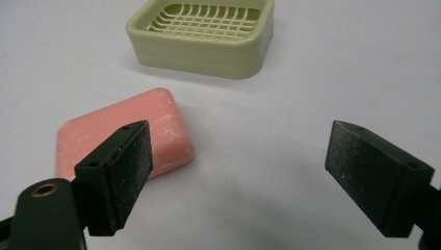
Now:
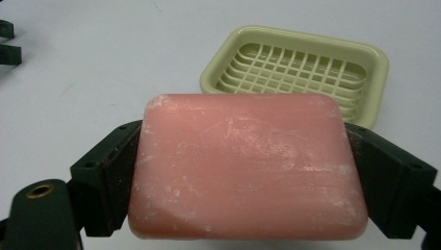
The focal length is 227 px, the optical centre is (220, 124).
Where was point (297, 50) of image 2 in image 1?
[211, 4]
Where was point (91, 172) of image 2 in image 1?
on the gripper
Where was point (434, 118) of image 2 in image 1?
[314, 44]
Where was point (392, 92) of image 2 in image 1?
[287, 31]
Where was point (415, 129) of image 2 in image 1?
[301, 52]
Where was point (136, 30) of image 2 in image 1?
[74, 10]
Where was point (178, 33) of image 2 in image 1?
[114, 9]
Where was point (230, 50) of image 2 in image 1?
[154, 6]
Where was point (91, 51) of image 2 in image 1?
[26, 28]
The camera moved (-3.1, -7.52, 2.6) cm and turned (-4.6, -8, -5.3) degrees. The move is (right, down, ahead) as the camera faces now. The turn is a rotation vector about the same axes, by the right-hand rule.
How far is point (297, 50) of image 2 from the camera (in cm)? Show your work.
Match in image 1: (211, 4)
Lens distortion: small
With the camera's turn undone = (211, 4) rotated by (4.6, 8, 5.3) degrees = (256, -20)
Shift in y = -20 - 50 = -70 px
Pixels from centre = -20 - 124 = -144 px
Depth = (focal length × move down - pixels from centre × move ahead) / shift = (227 × (-7.52) - (-144) × 2.6) / (-70) = (-1707.04 - (-374.4)) / (-70) = -1332.64 / (-70) = 19.0 cm
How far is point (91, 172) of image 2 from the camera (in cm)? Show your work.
Match in image 1: it moves with the camera, so can't triangulate
Depth by eye ≈ 6.2 cm
